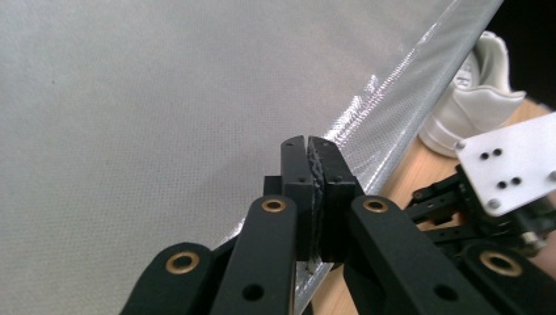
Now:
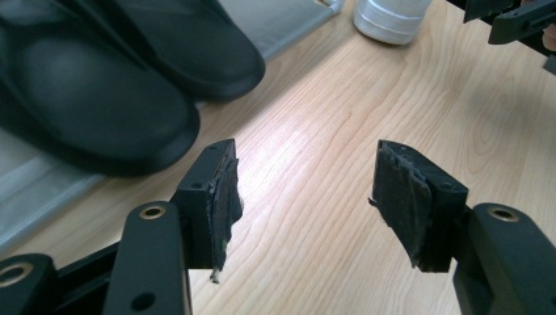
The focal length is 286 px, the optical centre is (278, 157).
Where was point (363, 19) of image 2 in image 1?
[431, 138]
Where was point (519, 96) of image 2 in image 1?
out of view
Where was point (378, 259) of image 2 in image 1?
out of view
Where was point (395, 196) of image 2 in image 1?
on the gripper
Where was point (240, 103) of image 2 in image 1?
hidden
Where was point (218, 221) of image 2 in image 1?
on the gripper
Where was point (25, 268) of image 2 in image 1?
on the gripper
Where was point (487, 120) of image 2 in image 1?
out of view
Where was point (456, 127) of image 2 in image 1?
hidden
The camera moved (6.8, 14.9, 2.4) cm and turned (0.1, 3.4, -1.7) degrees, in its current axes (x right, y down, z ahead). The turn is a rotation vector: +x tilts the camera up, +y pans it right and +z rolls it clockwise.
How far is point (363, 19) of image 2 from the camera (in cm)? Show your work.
Match in image 1: (431, 138)
Lens distortion: small
Corrected for the turn = (431, 138) rotated by (-0.1, -3.4, 1.7) degrees = (410, 143)
Shift in y = 143 - 19 = 124 px
Pixels from centre = 143 - 157 = -14 px
Depth = (focal length * move down - pixels from centre * move ahead) / shift = (286 * 14.9 - (-14) * 2.4) / 124 = (4261.4 - (-33.6)) / 124 = 4295 / 124 = 34.6 cm
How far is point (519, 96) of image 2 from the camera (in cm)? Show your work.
Match in image 1: out of view, so can't triangulate
Depth by eye ~ 36.0 cm
